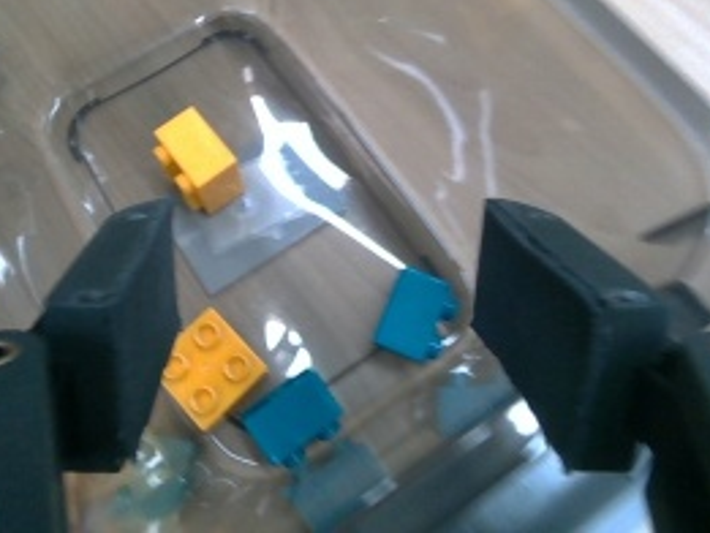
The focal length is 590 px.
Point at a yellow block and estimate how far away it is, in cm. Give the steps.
Pixel: (213, 371)
Opposite edges: (177, 398), (237, 339)
Span in the image = sqrt((237 - 177)^2 + (398 - 339)^2) = 84 px
True span: about 2.9 cm
Depth = focal length * true span / span in the image = 590 * 2.9 / 84 = 20.4 cm
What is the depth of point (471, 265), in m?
0.244
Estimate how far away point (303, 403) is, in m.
0.210
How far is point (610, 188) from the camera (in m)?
0.254
